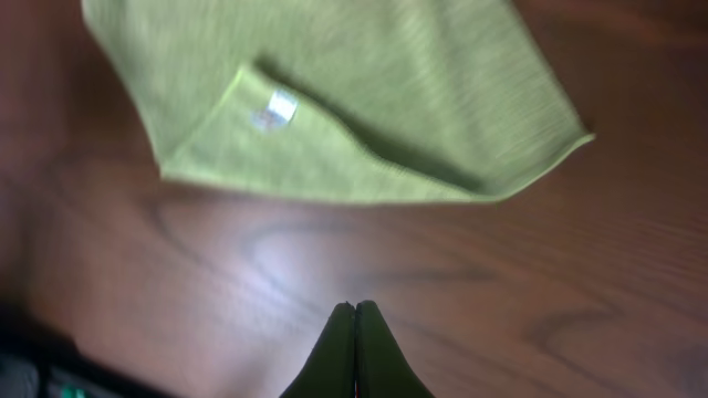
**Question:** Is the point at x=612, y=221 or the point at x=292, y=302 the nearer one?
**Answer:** the point at x=612, y=221

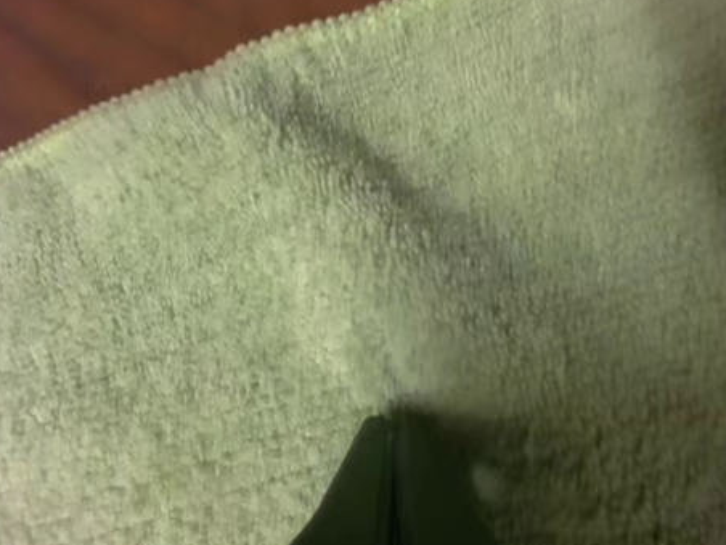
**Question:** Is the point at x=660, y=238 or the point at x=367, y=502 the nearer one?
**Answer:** the point at x=367, y=502

